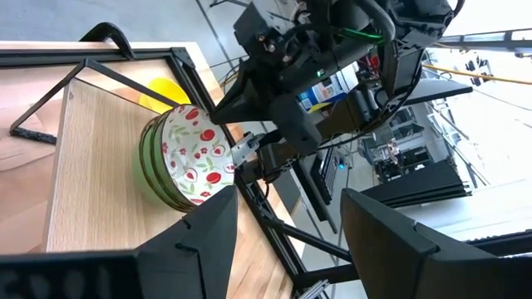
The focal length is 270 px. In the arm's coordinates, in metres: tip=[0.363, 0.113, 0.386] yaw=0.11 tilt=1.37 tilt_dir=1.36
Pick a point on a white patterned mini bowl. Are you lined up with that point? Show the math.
White patterned mini bowl: pixel (194, 144)
Spot straight below the gripper: below the picture
Gap right in the picture ≈ 0.052 m
Gap up in the picture ≈ 0.190 m
Picture right, in the arm's axes = (cos(yaw), sin(yaw)) = (cos(0.11), sin(0.11)) = (0.994, 0.110)
Picture up, in the arm's axes = (-sin(yaw), cos(yaw)) = (-0.110, 0.994)
Move = gap right × picture right + gap up × picture up = 0.052 × (0.994, 0.110) + 0.190 × (-0.110, 0.994) = (0.031, 0.195) m
New position = tip + move = (0.363, 0.113) + (0.031, 0.195) = (0.394, 0.308) m
Distance to move = √(0.031² + 0.195²) = 0.197 m
Lined up (within 0.02 m)? 0.197 ≥ 0.02, so no
